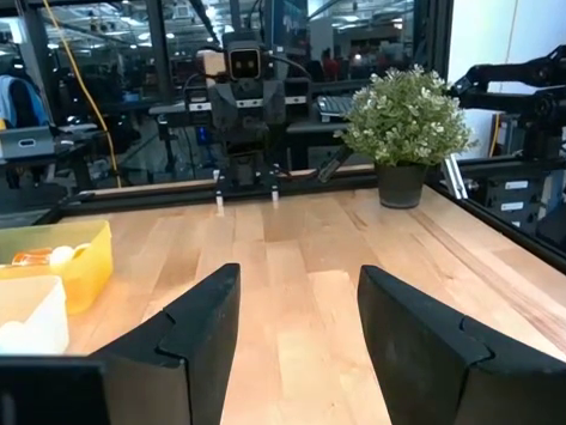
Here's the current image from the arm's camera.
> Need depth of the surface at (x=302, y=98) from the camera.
59.8 cm
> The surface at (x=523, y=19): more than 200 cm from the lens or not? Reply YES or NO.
YES
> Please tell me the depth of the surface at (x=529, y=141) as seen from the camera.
86.5 cm
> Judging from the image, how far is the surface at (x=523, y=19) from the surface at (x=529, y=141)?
303.8 cm
